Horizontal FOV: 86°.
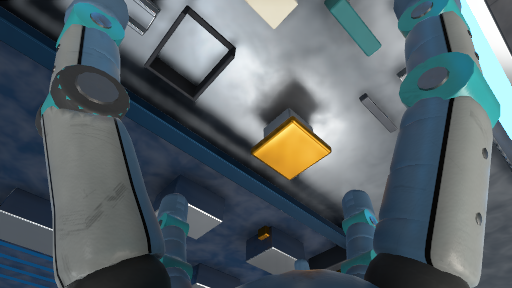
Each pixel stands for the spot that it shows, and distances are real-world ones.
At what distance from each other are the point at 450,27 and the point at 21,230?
2.163ft

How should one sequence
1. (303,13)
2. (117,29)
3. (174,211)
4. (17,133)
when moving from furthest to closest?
(17,133) > (303,13) > (174,211) > (117,29)

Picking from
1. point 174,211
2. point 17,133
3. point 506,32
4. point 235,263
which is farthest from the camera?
point 506,32

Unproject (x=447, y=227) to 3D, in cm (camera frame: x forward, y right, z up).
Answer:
(4.3, 3.0, -1.3)

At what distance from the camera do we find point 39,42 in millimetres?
310

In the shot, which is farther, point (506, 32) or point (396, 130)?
point (506, 32)

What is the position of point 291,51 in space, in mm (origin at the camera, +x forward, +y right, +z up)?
(378, 49, 127)

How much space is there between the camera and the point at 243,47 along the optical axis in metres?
0.38

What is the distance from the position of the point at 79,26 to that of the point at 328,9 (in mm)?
302

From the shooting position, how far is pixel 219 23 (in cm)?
35.5

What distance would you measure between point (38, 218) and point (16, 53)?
0.30m

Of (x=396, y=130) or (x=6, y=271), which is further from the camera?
(x=6, y=271)

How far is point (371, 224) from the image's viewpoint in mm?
133

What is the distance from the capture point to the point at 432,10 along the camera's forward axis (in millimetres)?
72

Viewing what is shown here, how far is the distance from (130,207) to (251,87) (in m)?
0.38

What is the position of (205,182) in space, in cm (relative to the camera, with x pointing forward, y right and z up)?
(48.3, -8.8, -6.7)

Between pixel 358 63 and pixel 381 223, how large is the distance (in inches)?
15.01

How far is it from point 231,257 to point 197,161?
31.5 centimetres

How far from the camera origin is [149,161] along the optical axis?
0.45m

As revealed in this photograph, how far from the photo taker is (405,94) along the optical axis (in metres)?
0.06

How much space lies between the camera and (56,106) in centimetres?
5.7

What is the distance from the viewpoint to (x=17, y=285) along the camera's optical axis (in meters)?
0.76

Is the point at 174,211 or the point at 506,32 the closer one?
the point at 174,211
